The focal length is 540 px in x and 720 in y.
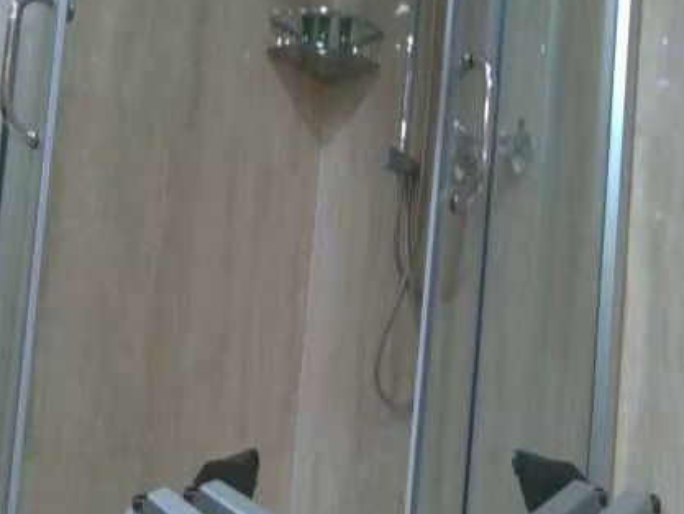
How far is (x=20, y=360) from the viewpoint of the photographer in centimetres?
69.3

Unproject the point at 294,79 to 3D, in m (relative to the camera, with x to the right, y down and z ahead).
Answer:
(-0.135, -0.385, 1.580)

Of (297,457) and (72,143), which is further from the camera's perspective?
(297,457)

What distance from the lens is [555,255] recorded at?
1.05 meters

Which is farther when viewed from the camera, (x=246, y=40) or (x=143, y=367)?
(x=246, y=40)

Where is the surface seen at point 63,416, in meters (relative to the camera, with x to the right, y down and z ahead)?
(-0.605, 0.260, 1.169)

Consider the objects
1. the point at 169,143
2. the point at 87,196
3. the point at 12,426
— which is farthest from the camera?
the point at 169,143

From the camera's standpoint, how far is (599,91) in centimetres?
97.6

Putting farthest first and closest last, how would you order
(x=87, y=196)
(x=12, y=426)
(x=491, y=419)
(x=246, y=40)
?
(x=246, y=40) → (x=87, y=196) → (x=491, y=419) → (x=12, y=426)

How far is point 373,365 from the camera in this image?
1367 mm

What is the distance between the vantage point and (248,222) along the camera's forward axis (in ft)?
4.85

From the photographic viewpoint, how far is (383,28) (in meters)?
1.50

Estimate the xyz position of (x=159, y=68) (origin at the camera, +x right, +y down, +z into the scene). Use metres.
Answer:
(-0.438, -0.341, 1.325)

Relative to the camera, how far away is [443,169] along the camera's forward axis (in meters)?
0.70

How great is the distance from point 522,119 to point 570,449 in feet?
1.68

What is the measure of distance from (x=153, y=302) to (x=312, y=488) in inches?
22.49

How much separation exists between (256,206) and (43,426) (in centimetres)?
65.2

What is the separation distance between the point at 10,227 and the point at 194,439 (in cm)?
73.8

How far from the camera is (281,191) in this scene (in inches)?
60.93

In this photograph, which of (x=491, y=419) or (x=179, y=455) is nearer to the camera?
(x=491, y=419)

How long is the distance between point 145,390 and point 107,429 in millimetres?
105

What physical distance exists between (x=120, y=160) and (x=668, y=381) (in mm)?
1169

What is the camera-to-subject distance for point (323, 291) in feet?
5.07
